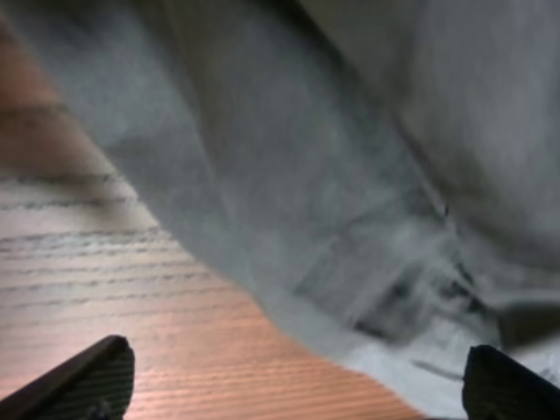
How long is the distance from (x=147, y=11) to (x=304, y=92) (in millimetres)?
33

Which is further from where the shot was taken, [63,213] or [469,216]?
[469,216]

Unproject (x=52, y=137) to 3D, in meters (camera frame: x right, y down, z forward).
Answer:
(-0.044, -0.014, 0.088)

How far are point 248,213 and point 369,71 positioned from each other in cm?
4.4

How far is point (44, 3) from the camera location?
0.071 metres

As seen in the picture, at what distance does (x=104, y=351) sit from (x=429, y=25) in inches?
3.53

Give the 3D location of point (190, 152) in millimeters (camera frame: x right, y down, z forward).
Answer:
(-19, -13, 97)

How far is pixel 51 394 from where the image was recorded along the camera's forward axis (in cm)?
6.9

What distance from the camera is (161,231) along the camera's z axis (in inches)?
4.38

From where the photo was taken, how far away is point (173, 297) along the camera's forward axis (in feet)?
0.426

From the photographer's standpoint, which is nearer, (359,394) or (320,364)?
(320,364)

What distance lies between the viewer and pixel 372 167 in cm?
10.7

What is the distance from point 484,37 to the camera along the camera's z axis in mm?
91

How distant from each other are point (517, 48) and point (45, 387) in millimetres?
112

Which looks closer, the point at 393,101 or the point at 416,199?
the point at 393,101

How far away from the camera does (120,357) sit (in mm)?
93

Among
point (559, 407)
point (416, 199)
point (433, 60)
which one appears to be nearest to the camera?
point (559, 407)

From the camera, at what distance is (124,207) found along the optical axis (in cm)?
10.4

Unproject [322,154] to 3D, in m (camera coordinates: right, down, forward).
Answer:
(0.010, -0.013, 0.101)

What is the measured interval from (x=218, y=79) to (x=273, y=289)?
0.223ft

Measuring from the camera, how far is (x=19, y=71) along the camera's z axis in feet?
0.256

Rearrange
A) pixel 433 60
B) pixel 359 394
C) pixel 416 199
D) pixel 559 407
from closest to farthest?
1. pixel 559 407
2. pixel 433 60
3. pixel 416 199
4. pixel 359 394

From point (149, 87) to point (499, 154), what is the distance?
8.7 cm
